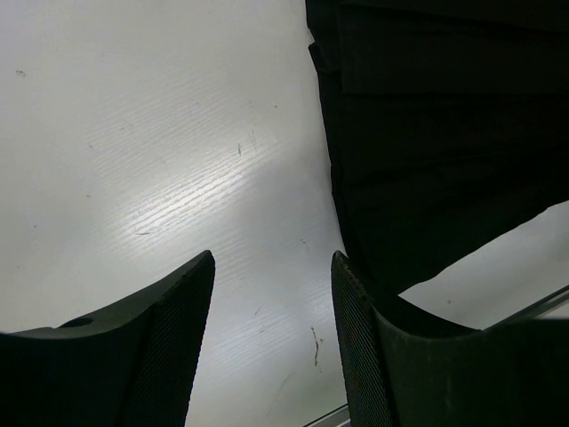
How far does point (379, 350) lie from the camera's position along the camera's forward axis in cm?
7.5

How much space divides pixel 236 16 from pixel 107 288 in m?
0.27

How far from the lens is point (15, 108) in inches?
11.64

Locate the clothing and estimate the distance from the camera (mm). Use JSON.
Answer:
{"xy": [426, 134], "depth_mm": 303}

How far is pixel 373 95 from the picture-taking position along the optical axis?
293mm

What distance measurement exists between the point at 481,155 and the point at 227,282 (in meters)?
0.26

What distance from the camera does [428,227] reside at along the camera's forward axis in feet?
1.04

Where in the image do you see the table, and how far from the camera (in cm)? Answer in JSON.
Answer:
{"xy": [133, 134], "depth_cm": 30.5}

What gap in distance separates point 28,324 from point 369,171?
0.34m

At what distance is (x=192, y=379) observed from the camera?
0.380 feet

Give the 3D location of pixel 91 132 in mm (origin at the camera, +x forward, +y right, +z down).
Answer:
(302, -169, -74)

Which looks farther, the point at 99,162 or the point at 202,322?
the point at 99,162

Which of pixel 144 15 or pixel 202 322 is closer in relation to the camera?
pixel 202 322

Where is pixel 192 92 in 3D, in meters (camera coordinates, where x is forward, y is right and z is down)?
(0.304, -0.080, -0.109)

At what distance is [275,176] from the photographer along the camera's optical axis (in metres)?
0.32

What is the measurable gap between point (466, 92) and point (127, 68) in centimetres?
29.1

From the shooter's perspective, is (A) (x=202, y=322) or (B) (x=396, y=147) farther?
(B) (x=396, y=147)

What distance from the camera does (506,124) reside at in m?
0.31

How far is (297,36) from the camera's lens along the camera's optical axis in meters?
0.30
